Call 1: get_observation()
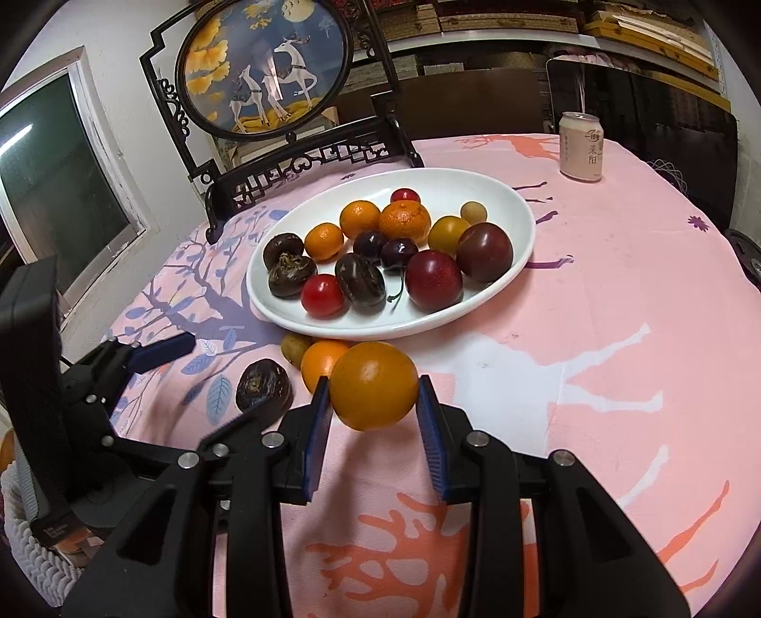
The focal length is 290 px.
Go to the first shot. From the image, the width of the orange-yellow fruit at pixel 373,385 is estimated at 3.4 cm.
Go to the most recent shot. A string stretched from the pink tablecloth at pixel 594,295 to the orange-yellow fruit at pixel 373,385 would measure 17.3 cm.
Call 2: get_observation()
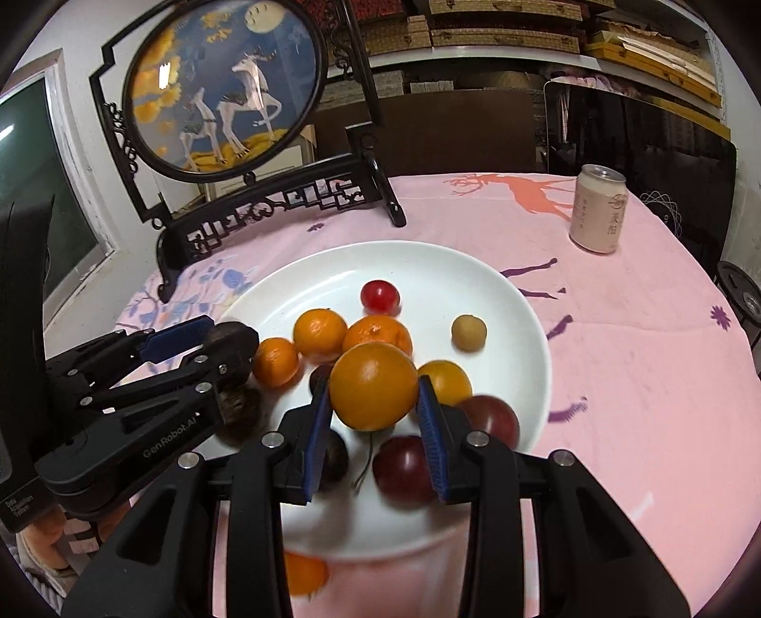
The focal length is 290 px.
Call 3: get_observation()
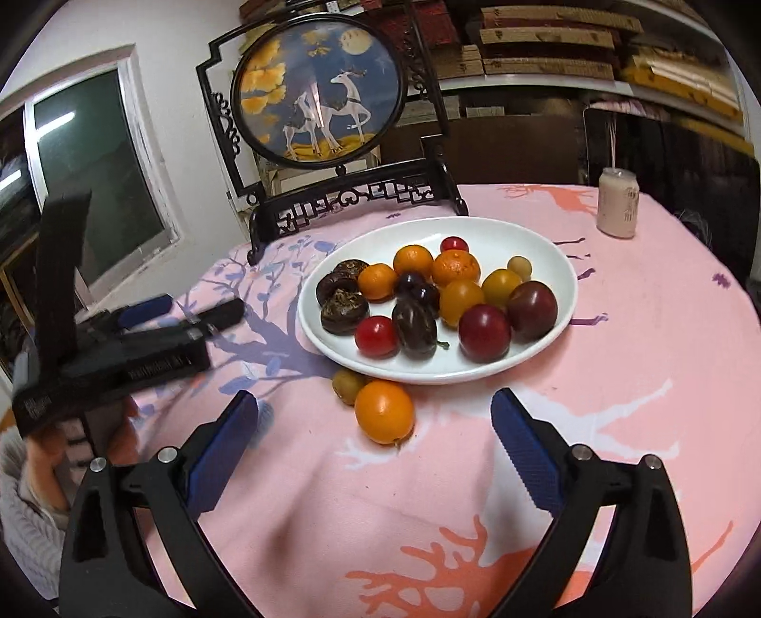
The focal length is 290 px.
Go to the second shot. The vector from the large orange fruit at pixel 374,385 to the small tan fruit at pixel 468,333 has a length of 10.6 cm.
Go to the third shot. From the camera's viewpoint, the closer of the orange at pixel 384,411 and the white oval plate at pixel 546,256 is the orange.
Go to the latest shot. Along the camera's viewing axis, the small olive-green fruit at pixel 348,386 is 19.2 cm out.
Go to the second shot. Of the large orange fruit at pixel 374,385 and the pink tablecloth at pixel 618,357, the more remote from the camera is the pink tablecloth.
